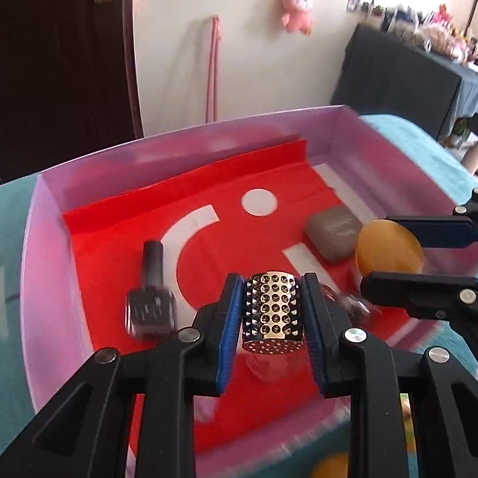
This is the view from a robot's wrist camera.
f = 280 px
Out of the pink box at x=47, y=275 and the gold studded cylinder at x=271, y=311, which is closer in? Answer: the gold studded cylinder
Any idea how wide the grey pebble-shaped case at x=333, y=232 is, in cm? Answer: 5 cm
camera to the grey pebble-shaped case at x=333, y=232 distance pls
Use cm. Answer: 23 cm
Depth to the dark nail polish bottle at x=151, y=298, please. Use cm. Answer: 17 cm
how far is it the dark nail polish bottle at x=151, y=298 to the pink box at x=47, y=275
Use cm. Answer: 8 cm
